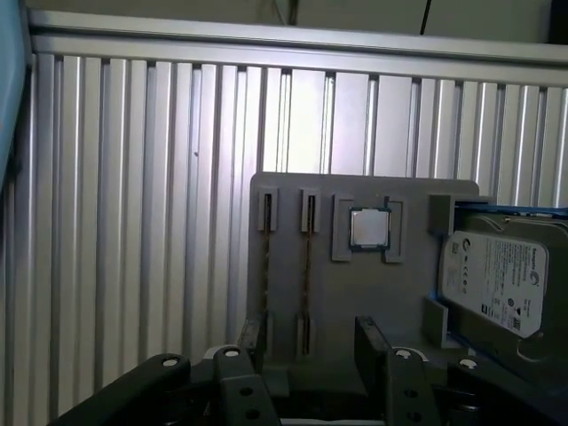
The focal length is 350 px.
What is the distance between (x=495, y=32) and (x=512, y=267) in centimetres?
23.5

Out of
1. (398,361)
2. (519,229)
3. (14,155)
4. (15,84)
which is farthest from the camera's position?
(14,155)

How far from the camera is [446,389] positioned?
4.05 inches

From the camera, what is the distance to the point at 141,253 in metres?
0.315

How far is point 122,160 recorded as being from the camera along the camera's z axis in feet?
1.017

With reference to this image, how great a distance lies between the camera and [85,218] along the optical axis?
1.021 ft

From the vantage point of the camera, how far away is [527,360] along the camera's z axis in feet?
0.684

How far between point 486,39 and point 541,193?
152mm

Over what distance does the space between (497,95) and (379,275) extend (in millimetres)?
200

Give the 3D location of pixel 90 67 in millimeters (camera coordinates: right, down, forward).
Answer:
(-170, -131, 304)

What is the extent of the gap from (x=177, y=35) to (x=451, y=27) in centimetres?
24.9

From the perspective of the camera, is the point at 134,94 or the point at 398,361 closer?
the point at 398,361

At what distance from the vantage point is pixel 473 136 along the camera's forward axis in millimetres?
320

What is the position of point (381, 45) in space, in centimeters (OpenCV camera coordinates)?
(8.6, -15.3, 31.0)

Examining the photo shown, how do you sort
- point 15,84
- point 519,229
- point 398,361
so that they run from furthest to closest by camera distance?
point 15,84 > point 519,229 > point 398,361

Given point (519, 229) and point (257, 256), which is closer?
point (519, 229)

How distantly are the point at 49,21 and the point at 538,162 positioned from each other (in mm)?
456

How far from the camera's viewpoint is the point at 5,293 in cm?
31.3

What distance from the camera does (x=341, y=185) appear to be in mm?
310

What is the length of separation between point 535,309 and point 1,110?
40.1cm

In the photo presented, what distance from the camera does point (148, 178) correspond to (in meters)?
0.312

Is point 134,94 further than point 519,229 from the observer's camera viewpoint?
Yes

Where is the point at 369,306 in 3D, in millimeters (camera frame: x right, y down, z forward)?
(77, 81, 317)
